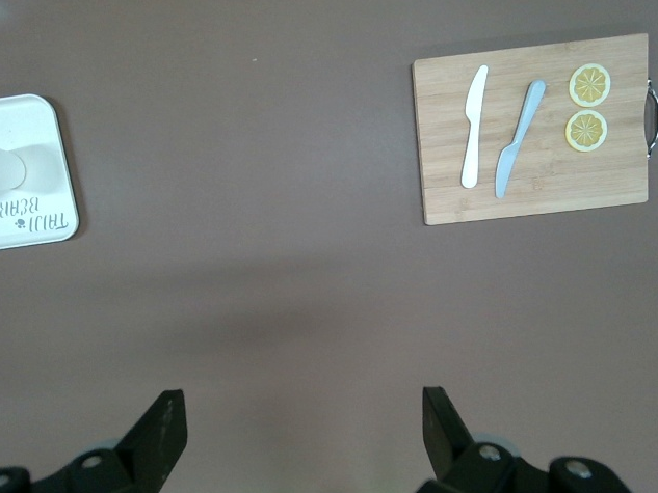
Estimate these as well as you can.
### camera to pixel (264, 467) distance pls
0.670 metres

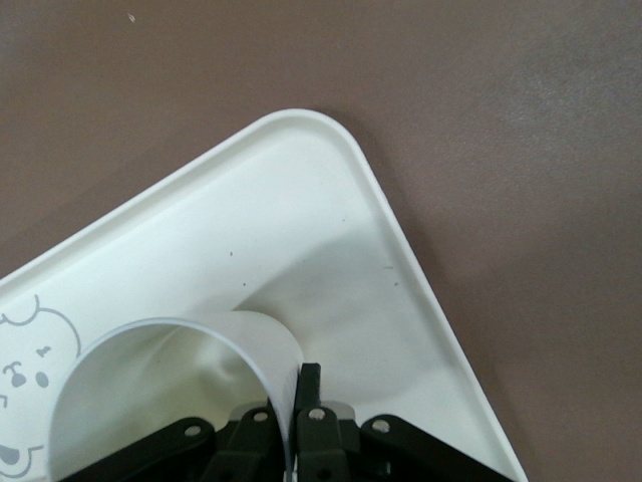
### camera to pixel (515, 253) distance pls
0.170 metres

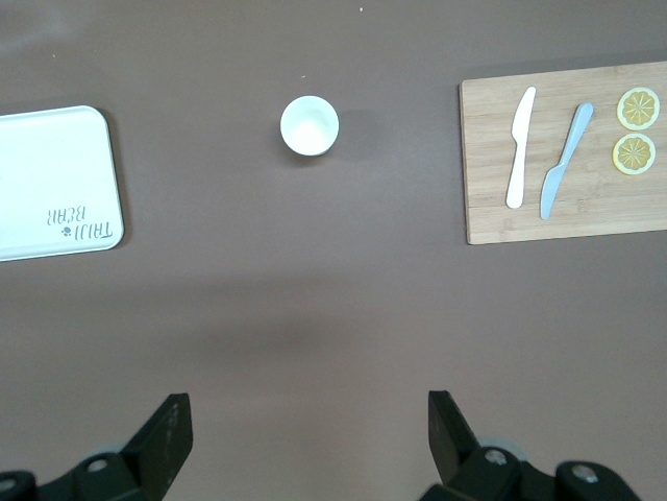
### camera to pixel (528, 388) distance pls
0.632 metres

